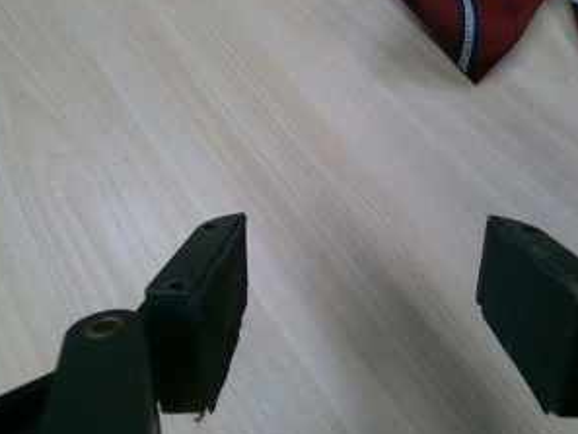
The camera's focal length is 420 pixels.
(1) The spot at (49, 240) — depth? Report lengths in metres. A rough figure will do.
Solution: 0.17 metres, roughly.
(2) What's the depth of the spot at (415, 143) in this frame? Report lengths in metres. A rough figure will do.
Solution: The spot at (415, 143) sits about 0.15 metres away.
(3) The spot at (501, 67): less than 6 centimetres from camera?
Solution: no
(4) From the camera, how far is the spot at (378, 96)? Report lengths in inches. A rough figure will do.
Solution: It's 6 inches away.
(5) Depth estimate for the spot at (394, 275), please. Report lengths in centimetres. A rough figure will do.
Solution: The spot at (394, 275) sits about 14 centimetres away.
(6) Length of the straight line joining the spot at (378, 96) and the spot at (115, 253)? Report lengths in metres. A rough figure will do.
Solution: Around 0.11 metres, point to point.
